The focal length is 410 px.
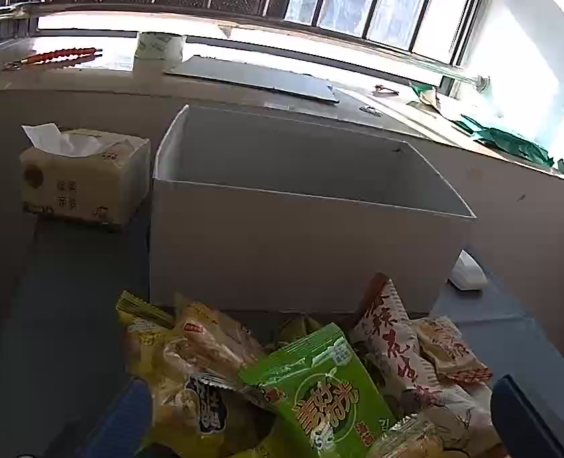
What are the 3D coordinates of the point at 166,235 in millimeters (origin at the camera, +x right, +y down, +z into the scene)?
(-88, 4, 305)

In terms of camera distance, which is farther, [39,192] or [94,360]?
[39,192]

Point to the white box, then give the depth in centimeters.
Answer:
(293, 237), 32.8 centimeters

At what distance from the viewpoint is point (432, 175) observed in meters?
0.445

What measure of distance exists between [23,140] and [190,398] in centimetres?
44.7

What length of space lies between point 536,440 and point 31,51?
92.2 centimetres

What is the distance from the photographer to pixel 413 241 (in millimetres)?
356

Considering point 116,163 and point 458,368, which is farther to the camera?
point 116,163

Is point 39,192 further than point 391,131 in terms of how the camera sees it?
No

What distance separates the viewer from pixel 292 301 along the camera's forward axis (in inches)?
14.50

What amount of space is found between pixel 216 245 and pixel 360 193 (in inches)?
11.27

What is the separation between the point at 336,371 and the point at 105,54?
28.42 inches

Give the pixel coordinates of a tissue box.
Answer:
(85, 183)

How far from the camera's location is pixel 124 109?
48.2cm

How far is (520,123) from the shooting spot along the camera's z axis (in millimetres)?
847

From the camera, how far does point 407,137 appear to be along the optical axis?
1.894 feet

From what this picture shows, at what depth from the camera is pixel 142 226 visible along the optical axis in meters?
0.445

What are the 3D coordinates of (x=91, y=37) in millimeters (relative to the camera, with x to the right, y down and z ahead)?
(-475, -472, 858)

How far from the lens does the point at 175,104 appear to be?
0.496m
